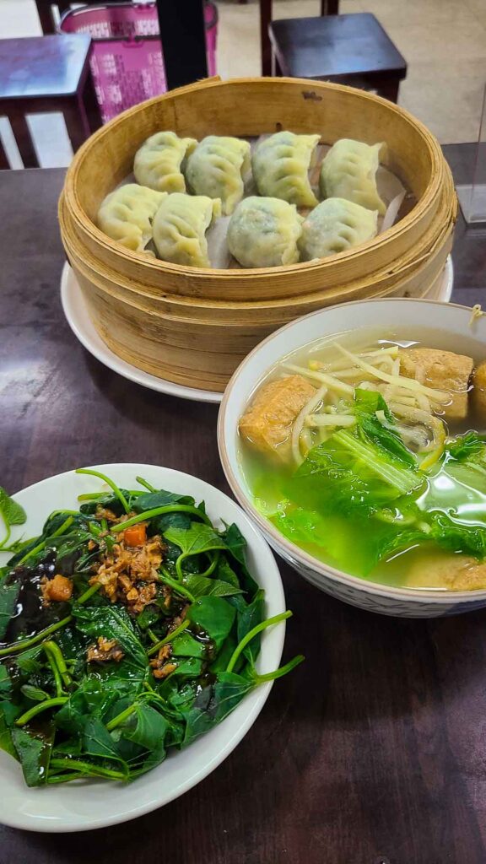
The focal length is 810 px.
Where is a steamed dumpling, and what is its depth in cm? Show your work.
Position in the image: (219, 170)
Opposite edges: (219, 136), (223, 213)
Span in pixels = sqrt((223 - 219)^2 + (213 - 136)^2) = 77 px
Physical span ≈ 5.3 cm
Depth = focal length * physical span / span in pixels = 810 * 5.3 / 77 = 55.8 cm
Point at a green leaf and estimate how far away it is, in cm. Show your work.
Position in the image: (350, 477)
Opposite edges: (284, 484), (423, 477)
Span in pixels = sqrt((423 - 284)^2 + (484 - 477)^2) = 139 px
Physical span ≈ 6.6 cm
Depth = focal length * physical span / span in pixels = 810 * 6.6 / 139 = 38.5 cm
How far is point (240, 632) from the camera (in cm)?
35.2
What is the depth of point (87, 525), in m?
0.38
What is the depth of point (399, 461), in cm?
38.7
